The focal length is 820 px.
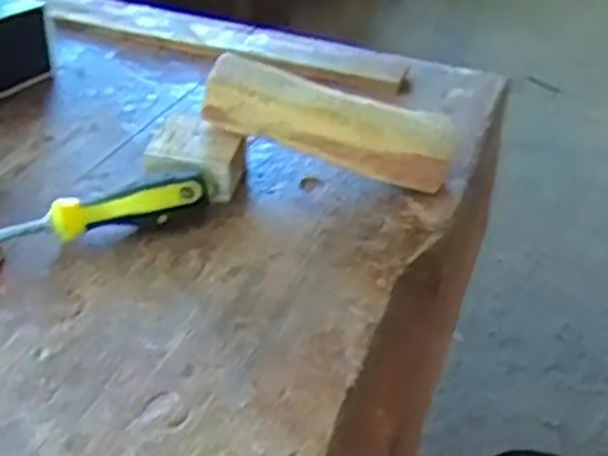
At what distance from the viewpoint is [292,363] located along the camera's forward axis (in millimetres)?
454

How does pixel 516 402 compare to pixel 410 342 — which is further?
pixel 516 402

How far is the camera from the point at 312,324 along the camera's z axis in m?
0.481

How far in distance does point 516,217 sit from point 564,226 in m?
0.119

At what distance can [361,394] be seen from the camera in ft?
1.479

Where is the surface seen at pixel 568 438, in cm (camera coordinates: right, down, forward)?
(40.6, 32.4, 124.7)

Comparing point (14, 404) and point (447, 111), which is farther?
point (447, 111)

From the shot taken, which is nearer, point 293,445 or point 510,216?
point 293,445

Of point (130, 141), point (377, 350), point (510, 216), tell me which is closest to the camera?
point (377, 350)

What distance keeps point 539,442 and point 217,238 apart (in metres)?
0.882

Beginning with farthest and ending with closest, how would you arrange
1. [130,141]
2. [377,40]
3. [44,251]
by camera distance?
[377,40] > [130,141] > [44,251]

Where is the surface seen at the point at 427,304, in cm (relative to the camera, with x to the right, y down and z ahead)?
(8.1, 5.0, 53.7)

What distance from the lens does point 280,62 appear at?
71.7 cm

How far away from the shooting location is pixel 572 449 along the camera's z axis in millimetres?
1236

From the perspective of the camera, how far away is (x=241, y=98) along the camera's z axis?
0.556 metres

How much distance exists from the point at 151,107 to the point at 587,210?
1.313 metres

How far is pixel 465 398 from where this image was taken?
1.285m

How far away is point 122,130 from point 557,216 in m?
1.254

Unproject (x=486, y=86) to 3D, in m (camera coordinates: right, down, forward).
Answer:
(0.157, -0.122, 0.701)

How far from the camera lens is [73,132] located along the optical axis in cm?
64.1

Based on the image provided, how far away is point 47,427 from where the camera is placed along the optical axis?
42.0 centimetres

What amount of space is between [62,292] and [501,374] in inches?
38.67

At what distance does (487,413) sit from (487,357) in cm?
14.0
